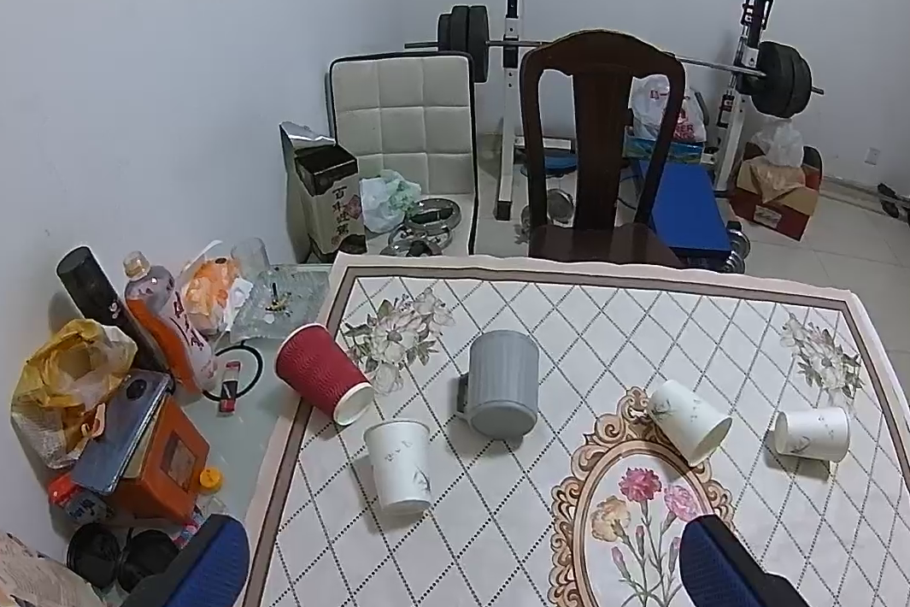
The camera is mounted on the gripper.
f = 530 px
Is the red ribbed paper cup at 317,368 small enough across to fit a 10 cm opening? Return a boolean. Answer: true
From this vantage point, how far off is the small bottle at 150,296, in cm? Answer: Estimated at 54.8 cm.
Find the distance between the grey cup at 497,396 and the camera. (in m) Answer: It's roughly 0.564 m from the lens.
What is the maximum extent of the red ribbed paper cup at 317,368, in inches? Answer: Somewhere around 5.1 in.
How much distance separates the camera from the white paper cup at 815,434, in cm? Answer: The white paper cup at 815,434 sits about 52.8 cm away.
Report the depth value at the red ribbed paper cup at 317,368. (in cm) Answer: I'd estimate 61.0 cm.
